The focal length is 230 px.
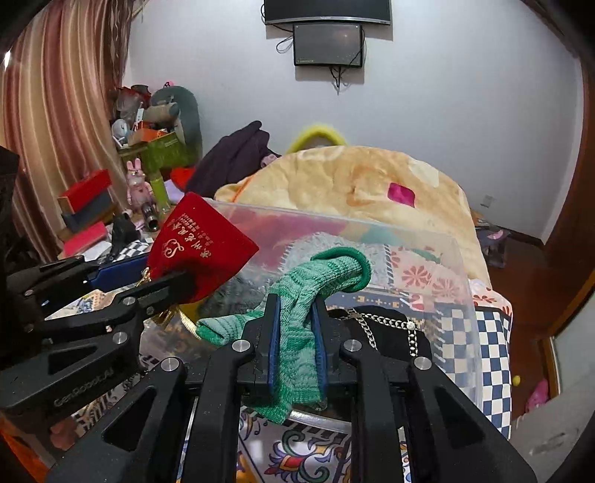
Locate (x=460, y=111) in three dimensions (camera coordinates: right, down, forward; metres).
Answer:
(1.037, -0.826, 0.927)

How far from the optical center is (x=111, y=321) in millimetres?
75

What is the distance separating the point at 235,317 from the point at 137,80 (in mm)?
2314

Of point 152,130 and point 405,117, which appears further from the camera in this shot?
point 152,130

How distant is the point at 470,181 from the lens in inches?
46.46

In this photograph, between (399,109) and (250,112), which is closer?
(399,109)

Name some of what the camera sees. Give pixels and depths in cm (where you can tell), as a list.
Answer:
- green knitted glove [309, 294]: 11.5 cm
- bin [461, 297]
- metal chain [411, 326]

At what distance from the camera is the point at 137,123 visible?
1214mm

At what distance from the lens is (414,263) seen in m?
0.196

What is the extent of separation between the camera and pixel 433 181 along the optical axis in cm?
60.0

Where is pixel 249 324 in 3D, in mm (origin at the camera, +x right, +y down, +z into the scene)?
(-18, 34, 95)

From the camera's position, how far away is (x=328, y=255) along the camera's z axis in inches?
5.43

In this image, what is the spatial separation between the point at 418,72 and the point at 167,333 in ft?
5.099

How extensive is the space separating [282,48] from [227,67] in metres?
0.400

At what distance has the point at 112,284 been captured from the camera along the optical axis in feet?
0.405

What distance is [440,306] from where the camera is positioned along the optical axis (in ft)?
0.635

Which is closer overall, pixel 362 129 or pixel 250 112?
pixel 362 129

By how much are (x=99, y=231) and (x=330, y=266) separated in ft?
3.042
